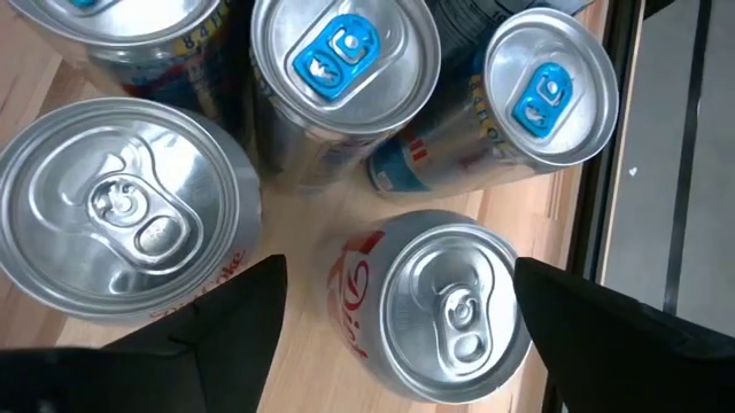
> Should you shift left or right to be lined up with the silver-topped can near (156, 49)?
left
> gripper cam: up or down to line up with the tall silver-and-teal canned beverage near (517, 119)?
up
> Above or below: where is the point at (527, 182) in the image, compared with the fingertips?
above
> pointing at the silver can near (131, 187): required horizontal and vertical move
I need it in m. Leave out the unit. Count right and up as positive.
[-0.07, +0.03]
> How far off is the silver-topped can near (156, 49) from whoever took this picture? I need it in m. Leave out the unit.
0.09
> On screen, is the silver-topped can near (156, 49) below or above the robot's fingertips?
above
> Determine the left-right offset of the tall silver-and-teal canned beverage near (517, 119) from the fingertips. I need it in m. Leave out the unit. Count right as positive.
+0.03
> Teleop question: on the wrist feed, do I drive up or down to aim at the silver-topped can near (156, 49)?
up
